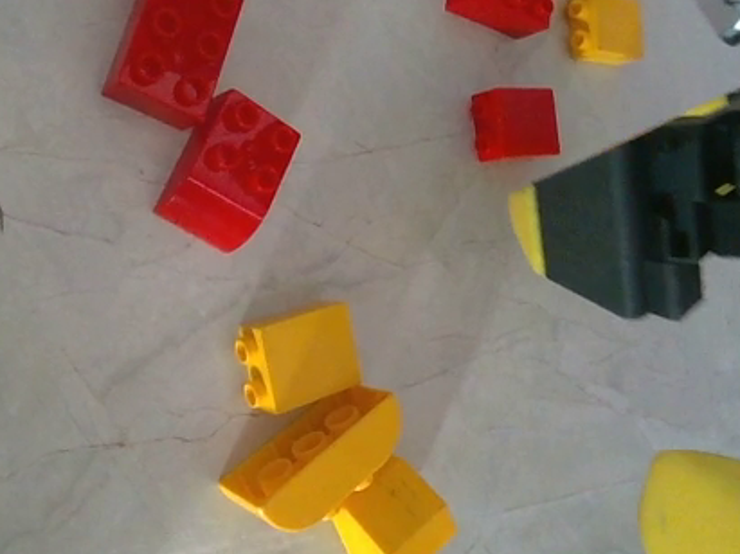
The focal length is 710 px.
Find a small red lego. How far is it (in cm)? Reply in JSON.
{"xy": [514, 119], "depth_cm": 31.3}
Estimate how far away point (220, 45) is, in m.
0.238
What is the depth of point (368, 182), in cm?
29.1
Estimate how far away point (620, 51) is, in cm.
35.8
